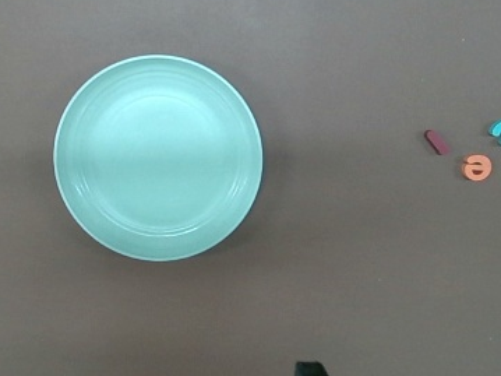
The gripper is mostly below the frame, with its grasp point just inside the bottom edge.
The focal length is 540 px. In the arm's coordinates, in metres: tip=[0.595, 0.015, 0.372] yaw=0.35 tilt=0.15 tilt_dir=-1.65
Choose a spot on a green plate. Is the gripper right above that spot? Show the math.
Green plate: pixel (158, 143)
Going straight down, the gripper lands at: (184, 147)
Offset right in the image ≈ -0.025 m
Offset up in the image ≈ 0.005 m
Image right, in the arm's axes = (cos(yaw), sin(yaw)) = (cos(0.35), sin(0.35)) = (0.939, 0.343)
Image up, in the arm's axes = (-sin(yaw), cos(yaw)) = (-0.343, 0.939)
Move = offset right × image right + offset up × image up = -0.025 × (0.939, 0.343) + 0.005 × (-0.343, 0.939) = (-0.025, -0.004) m
Target = tip + move = (0.595, 0.015) + (-0.025, -0.004) = (0.570, 0.011) m
Distance to move = √((-0.025)² + (-0.004)²) = 0.025 m
Lined up (within 0.02 m)? 0.025 ≥ 0.02, so no
